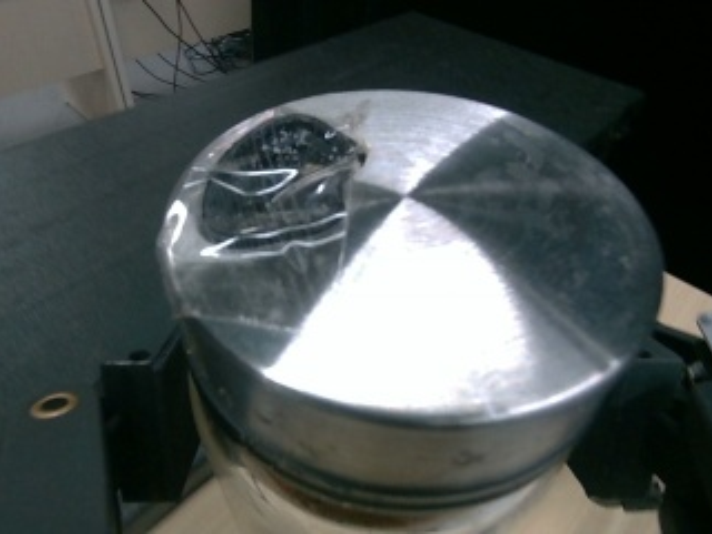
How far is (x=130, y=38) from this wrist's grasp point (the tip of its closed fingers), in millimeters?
1663

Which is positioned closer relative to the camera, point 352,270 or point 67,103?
point 352,270

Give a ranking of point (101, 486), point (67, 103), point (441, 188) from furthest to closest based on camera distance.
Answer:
point (67, 103) > point (441, 188) > point (101, 486)

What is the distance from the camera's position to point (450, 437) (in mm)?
53

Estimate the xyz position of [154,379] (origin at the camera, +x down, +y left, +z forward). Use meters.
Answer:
(0.017, 0.030, 0.071)

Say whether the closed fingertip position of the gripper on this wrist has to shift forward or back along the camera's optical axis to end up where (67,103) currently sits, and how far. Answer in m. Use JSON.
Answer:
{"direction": "forward", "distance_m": 1.755}

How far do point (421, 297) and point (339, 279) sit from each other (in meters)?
0.011

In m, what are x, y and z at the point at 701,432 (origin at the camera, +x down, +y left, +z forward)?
(0.022, -0.045, 0.066)

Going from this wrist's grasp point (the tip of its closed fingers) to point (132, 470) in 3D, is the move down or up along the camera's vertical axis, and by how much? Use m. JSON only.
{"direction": "down", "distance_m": 0.026}

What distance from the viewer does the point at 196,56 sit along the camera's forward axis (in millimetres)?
2018

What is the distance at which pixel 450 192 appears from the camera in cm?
7.5

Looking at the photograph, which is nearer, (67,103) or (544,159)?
(544,159)

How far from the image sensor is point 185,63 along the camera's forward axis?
6.648 feet

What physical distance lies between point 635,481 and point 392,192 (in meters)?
0.062

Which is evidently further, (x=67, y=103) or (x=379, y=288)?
(x=67, y=103)

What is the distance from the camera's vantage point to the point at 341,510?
6.5cm

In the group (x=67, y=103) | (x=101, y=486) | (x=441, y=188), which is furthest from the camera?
(x=67, y=103)

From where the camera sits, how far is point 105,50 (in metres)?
1.371

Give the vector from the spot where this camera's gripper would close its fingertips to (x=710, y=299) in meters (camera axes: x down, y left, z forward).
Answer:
(0.025, -0.341, 0.375)

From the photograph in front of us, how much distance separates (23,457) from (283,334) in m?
0.035

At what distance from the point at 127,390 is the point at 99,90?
182.7cm

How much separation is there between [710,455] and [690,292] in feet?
1.693

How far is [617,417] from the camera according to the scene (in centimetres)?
7.8

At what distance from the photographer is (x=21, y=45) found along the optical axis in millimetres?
1250

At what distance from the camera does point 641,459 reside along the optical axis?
0.263 feet

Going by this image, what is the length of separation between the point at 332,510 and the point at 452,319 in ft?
0.103

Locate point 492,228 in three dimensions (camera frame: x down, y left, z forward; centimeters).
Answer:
(-0.6, -2.0, 7.1)
